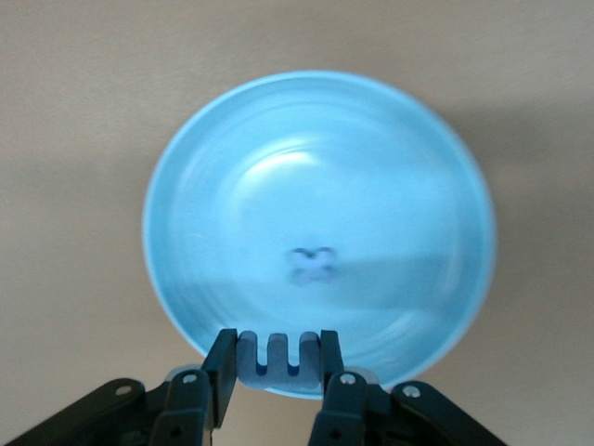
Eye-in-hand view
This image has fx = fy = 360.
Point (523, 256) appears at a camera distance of 222 millimetres.
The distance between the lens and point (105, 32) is 209 millimetres.
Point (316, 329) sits 245 millimetres from the camera.
